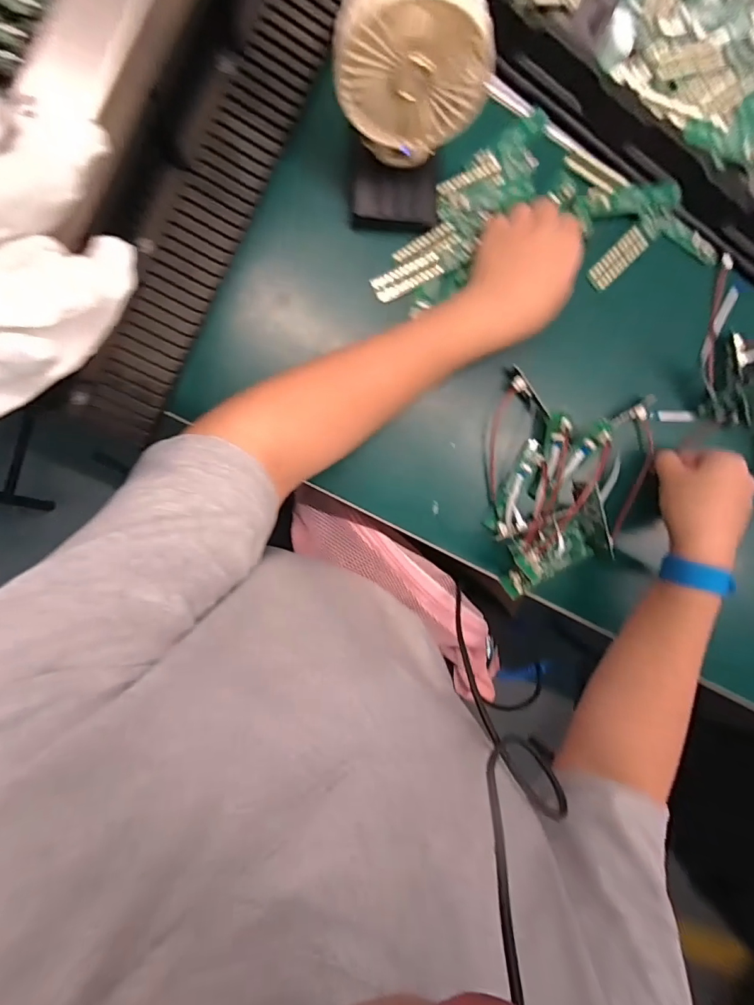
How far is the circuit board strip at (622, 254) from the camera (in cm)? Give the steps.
Endpoints: (645, 232), (591, 286)
Real size ~ 6.5 cm
Apparent size = sqrt((645 - 591)**2 + (286 - 232)**2) = 76 px
Focal length ~ 460 px
Distance = focal length * real size / apparent size = 460 * 6.5 / 76 = 39.3 cm
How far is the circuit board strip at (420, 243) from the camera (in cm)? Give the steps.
Endpoints: (396, 262), (454, 227)
Real size ~ 5.5 cm
Apparent size = sqrt((454 - 396)**2 + (262 - 227)**2) = 68 px
Distance = focal length * real size / apparent size = 460 * 5.5 / 68 = 37.2 cm
